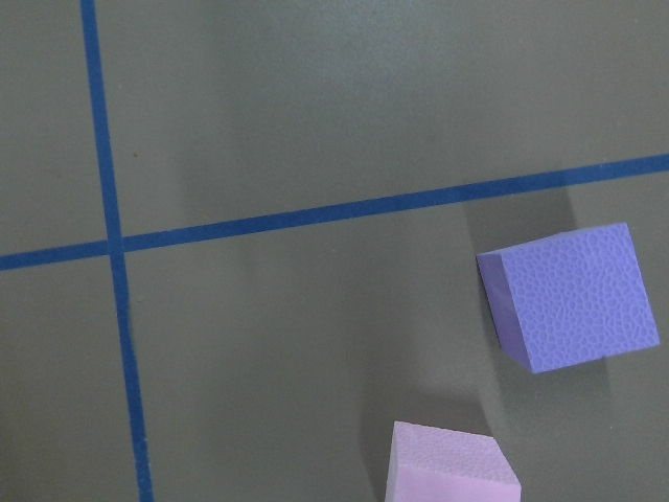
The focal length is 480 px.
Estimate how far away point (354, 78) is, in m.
0.30
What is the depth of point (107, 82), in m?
0.31
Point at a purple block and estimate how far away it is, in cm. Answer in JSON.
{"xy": [570, 297], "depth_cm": 22.9}
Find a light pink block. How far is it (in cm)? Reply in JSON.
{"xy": [448, 465], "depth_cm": 24.2}
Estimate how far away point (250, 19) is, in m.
0.30
